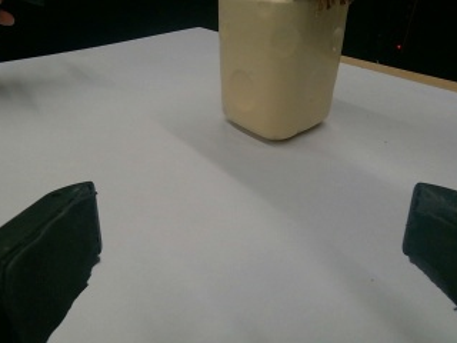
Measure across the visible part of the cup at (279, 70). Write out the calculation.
Actual span: about 9.7 cm
Edges: (220, 70), (337, 70)
Span in the image = 337 - 220 = 117 px
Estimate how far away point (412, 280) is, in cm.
15.3
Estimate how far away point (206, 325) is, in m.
0.14
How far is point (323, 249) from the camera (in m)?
0.17
